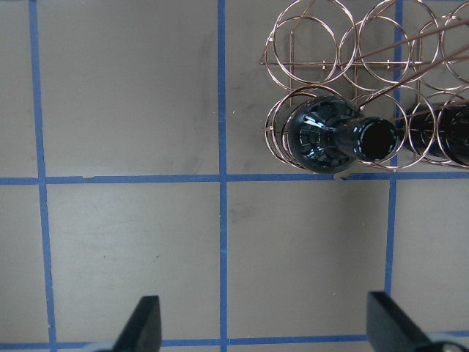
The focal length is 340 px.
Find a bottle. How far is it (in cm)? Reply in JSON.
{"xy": [327, 135], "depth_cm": 27.8}
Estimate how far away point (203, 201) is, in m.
0.468
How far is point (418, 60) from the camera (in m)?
0.456
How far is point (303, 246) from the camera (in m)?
0.479
